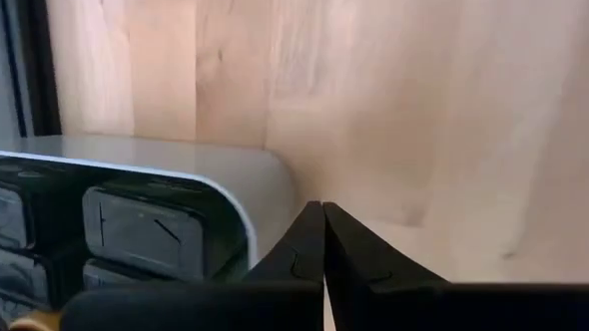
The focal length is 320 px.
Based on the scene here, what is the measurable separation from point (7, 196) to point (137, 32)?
0.113 m

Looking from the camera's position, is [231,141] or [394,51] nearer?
[394,51]

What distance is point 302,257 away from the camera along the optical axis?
0.067 metres

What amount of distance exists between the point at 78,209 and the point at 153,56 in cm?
9.8

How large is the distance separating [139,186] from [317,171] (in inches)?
3.77

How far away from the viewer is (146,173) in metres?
0.123

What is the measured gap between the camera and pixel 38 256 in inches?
5.49

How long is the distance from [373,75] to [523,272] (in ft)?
0.420

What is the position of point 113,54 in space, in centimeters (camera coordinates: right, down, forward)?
(-11.3, -7.0, 20.0)

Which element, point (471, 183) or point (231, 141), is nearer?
point (471, 183)

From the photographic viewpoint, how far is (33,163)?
0.150 meters

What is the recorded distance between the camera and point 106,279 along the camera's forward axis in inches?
4.90

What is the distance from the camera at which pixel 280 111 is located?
180 millimetres

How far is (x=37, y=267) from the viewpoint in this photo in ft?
0.459

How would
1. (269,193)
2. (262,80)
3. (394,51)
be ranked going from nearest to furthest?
1. (269,193)
2. (394,51)
3. (262,80)

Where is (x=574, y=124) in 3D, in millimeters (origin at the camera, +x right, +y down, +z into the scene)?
(126, -19, 145)

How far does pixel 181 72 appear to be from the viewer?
0.190 meters

